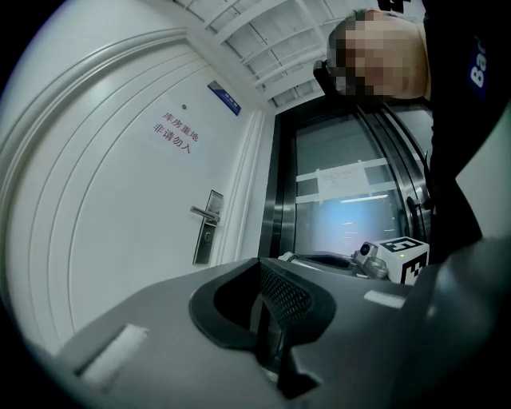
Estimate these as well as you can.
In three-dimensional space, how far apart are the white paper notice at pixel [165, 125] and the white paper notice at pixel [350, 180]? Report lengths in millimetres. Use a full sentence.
The vector from the white paper notice at pixel [165, 125] to the white paper notice at pixel [350, 180] has a length of 1061 millimetres.
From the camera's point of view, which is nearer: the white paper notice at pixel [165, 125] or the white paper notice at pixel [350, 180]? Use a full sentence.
Measured from the camera, the closer of the white paper notice at pixel [165, 125] and the white paper notice at pixel [350, 180] is the white paper notice at pixel [165, 125].
